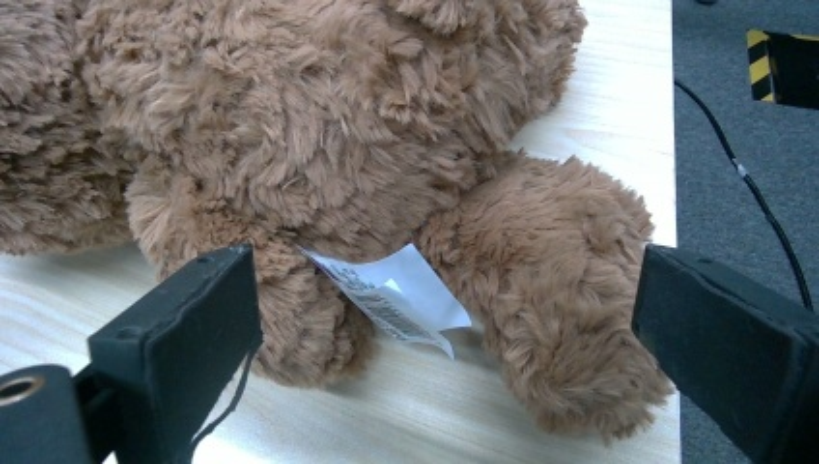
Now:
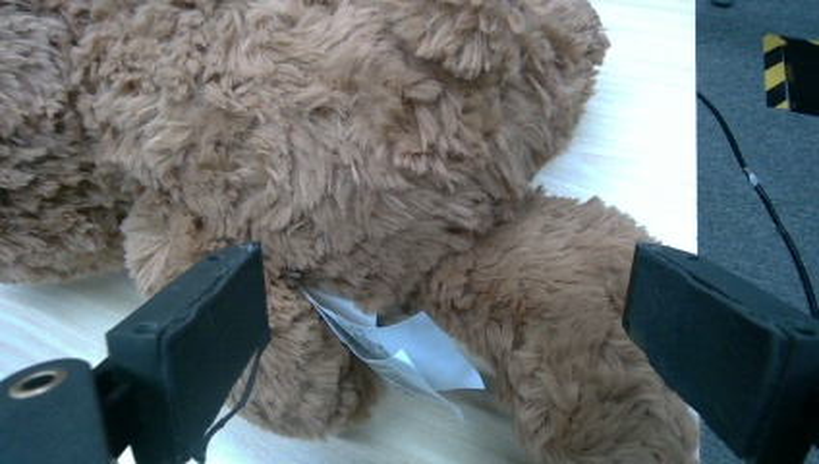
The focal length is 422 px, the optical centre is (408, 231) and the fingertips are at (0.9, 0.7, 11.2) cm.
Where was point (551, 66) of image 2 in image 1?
[524, 27]
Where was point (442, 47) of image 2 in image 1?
[420, 4]
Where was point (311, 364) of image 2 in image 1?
[308, 313]
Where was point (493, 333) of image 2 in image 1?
[480, 283]
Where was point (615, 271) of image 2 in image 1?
[590, 216]
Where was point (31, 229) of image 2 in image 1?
[40, 195]
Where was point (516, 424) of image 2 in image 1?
[504, 366]
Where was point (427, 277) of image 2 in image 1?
[417, 234]
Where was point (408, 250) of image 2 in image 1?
[397, 205]
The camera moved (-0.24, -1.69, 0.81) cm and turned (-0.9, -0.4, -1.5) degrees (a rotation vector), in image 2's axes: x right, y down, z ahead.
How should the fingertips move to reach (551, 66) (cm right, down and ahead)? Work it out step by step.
Match in image 1: (524, 27)
Lens distortion: small
With the camera's turn undone = (524, 27) rotated by (0.9, 0.4, 1.5) degrees = (534, 22)
Parallax in y = 22 - 66 = -44 px
Pixels from centre = 22 - 231 = -209 px
Depth = (focal length * move down - pixels from centre * move ahead) / parallax = (422 * (-1.69) - (-209) * 0.81) / (-44) = (-713.18 - (-169.29)) / (-44) = -543.89 / (-44) = 12.4 cm
Right of the camera = (x - centre x) * depth / focal length = (551 - 408) * 12.4 / 422 = 4.2 cm
Down from the camera = (y - centre y) * depth / focal length = (66 - 231) * 12.4 / 422 = -4.8 cm
Offset = (right, down, depth) - fingertips = (4.2, -4.8, 12.4) - (0.9, 0.7, 11.2) = (3.3, -5.5, 1.2) cm
Between the fingers? no
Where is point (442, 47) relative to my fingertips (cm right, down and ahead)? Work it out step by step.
Match in image 1: (420, 4)
Lens distortion: small
With the camera's turn undone = (420, 4) rotated by (0.9, 0.4, 1.5) degrees = (429, -4)
Parallax in y = -4 - 47 = -51 px
Pixels from centre = -4 - 231 = -235 px
Depth = (focal length * move down - pixels from centre * move ahead) / parallax = (422 * (-1.69) - (-235) * 0.81) / (-51) = (-713.18 - (-190.35)) / (-51) = -522.83 / (-51) = 10.3 cm
Right of the camera = (x - centre x) * depth / focal length = (442 - 408) * 10.3 / 422 = 0.8 cm
Down from the camera = (y - centre y) * depth / focal length = (47 - 231) * 10.3 / 422 = -4.5 cm
Offset = (right, down, depth) - fingertips = (0.8, -4.5, 10.3) - (0.9, 0.7, 11.2) = (-0.1, -5.2, -0.9) cm
Between the fingers? no
